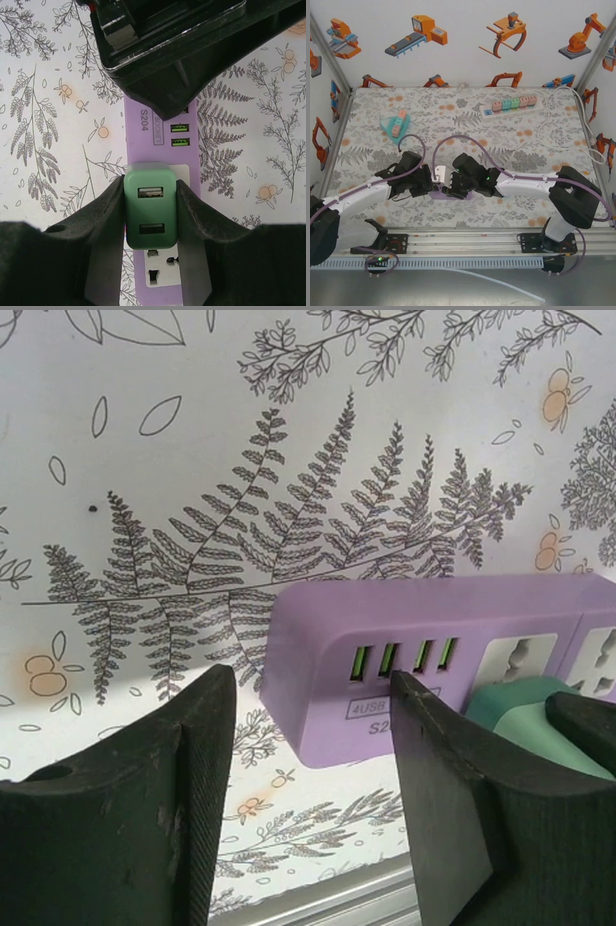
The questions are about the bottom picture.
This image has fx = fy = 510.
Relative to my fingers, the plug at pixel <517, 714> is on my right.
